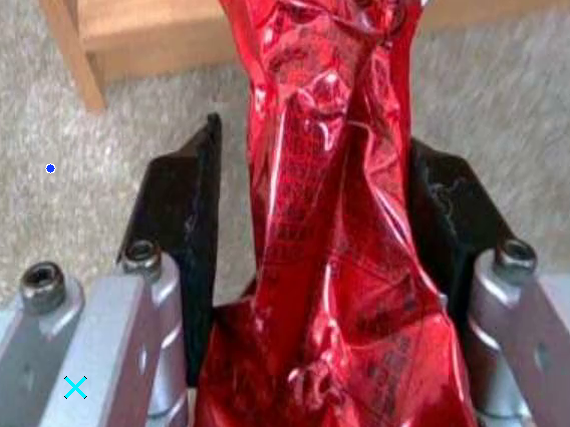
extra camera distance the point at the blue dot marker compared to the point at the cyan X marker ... 25.9 cm
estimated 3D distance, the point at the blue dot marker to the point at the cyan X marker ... 29.4 cm
